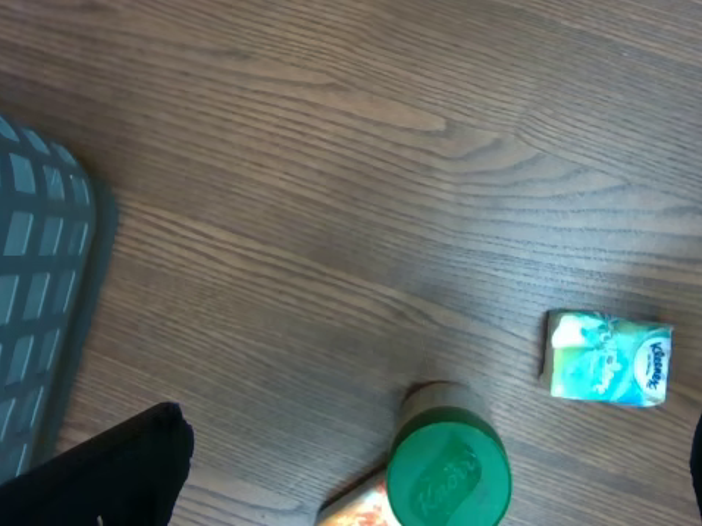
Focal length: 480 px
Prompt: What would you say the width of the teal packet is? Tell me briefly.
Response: 5 cm wide.

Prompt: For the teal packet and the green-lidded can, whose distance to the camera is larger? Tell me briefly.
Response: It would be the teal packet.

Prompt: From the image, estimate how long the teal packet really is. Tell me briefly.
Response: Probably 7 cm.

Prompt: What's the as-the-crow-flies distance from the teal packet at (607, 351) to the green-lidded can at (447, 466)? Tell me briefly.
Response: About 13 cm, straight-line.

